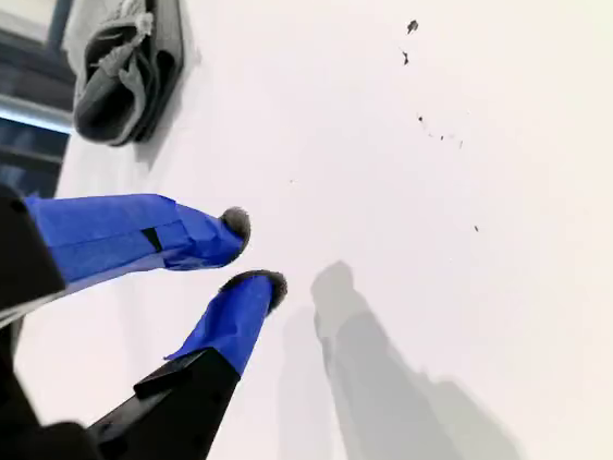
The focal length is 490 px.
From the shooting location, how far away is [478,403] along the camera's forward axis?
0.11 metres

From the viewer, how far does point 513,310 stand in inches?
4.17

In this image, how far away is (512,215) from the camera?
0.11m

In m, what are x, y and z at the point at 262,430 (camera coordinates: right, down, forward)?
(-0.016, 0.073, 0.181)

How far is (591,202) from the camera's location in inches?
3.76

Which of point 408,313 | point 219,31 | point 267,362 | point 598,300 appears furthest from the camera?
point 219,31

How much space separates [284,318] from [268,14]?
0.468 feet

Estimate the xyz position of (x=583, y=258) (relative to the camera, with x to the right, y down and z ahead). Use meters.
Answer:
(0.053, 0.006, 0.095)

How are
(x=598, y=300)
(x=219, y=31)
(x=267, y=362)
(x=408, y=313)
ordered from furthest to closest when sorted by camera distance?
1. (x=219, y=31)
2. (x=267, y=362)
3. (x=408, y=313)
4. (x=598, y=300)

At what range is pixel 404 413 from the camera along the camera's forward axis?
127 millimetres

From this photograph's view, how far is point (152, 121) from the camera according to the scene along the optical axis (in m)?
0.36

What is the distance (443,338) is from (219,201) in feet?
0.50

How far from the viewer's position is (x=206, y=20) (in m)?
0.30

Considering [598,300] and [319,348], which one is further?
[319,348]

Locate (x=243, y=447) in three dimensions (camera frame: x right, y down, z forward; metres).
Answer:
(-0.024, 0.084, 0.190)

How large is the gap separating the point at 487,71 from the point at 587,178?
38 millimetres

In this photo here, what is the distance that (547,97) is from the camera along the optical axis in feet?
0.35

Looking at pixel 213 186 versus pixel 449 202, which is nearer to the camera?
pixel 449 202

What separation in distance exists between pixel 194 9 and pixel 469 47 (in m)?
0.25

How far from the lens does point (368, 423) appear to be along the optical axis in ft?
0.45

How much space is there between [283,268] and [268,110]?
74 millimetres

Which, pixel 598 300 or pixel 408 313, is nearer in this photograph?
pixel 598 300

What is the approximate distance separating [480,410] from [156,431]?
70mm
